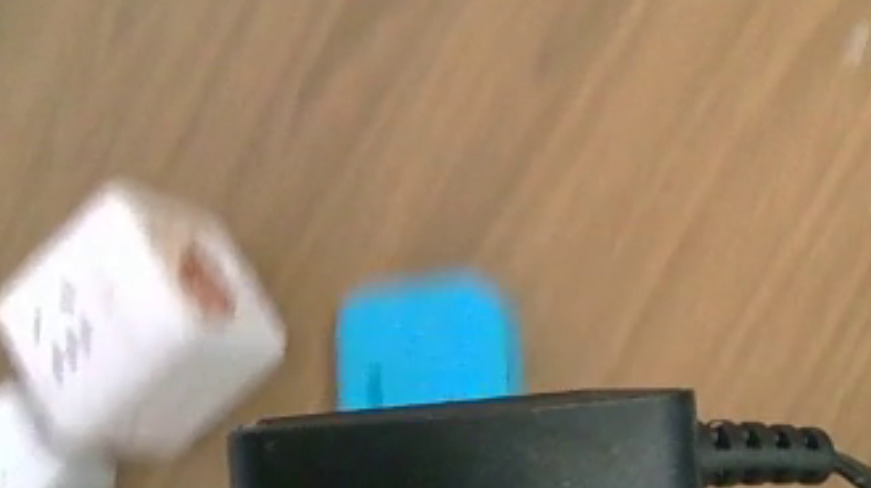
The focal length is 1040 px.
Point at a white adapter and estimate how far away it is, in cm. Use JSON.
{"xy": [138, 328], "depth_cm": 29.3}
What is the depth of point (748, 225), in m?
0.29
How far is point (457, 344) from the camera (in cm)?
29.7
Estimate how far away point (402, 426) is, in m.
0.08
